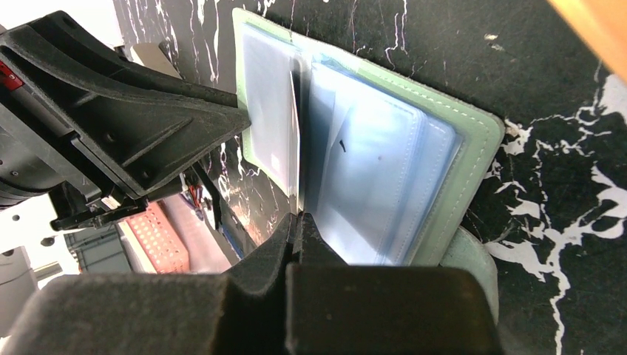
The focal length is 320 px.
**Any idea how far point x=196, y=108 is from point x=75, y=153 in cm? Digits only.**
7.1

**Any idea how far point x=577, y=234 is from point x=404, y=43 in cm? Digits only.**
7.7

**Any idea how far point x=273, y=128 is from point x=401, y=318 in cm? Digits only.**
16.7

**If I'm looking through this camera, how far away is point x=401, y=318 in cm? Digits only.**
3.0

